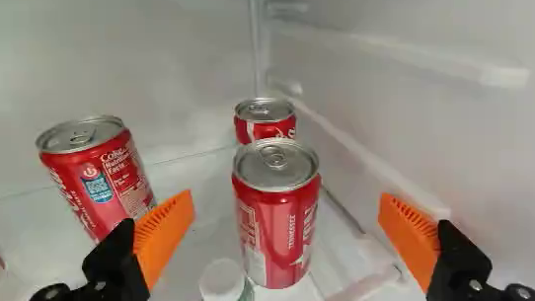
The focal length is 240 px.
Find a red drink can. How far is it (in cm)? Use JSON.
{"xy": [263, 117], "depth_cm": 20.5}
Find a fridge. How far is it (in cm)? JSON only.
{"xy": [420, 27], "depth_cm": 13.2}
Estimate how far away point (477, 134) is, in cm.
12.0
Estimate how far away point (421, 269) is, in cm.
12.7
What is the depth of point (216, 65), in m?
0.321
